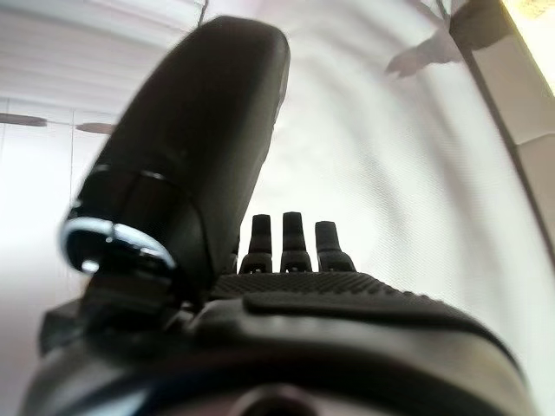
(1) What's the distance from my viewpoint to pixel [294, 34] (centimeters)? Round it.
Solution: 44 cm
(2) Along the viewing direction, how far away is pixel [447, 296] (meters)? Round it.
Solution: 0.31 m
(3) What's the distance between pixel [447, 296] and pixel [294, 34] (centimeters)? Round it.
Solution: 44 cm
